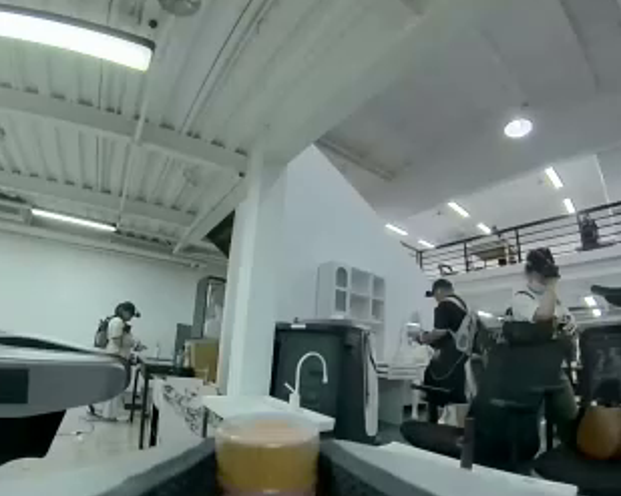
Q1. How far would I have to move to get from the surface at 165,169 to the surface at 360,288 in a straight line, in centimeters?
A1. About 267.1 centimeters apart.

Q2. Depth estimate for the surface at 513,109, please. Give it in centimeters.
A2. It's 530.1 centimeters away.

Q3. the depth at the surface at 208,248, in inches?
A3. Its depth is about 193.0 inches.

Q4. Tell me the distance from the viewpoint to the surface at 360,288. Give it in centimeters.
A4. That's 378.4 centimeters.

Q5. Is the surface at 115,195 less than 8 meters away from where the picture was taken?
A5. Yes.

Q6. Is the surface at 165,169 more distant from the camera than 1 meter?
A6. Yes.

